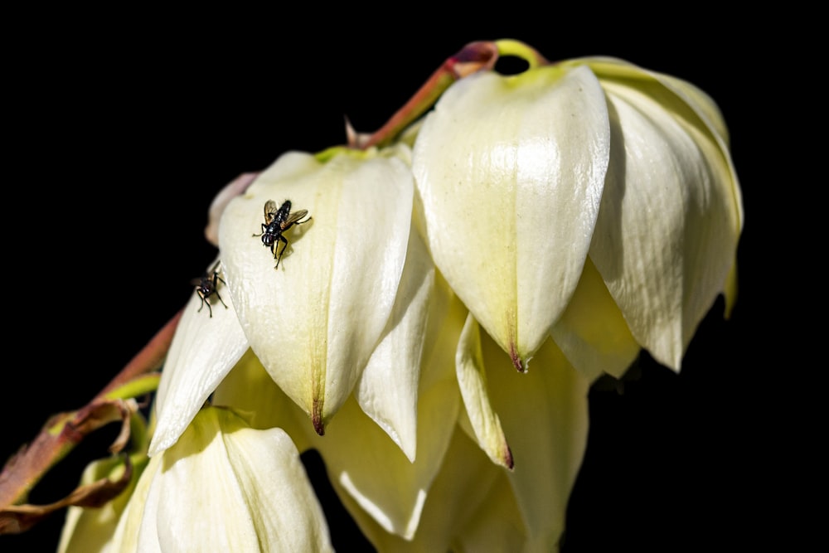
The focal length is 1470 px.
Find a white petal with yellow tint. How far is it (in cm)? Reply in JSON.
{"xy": [665, 211], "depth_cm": 20.3}
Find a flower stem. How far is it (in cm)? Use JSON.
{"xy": [430, 93], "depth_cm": 23.3}
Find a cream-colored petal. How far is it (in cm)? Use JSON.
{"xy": [515, 194], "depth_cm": 19.6}
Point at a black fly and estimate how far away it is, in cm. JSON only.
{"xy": [278, 225], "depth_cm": 19.6}
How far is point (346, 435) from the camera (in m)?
0.21
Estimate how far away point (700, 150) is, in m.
0.21
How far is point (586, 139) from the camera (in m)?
0.20
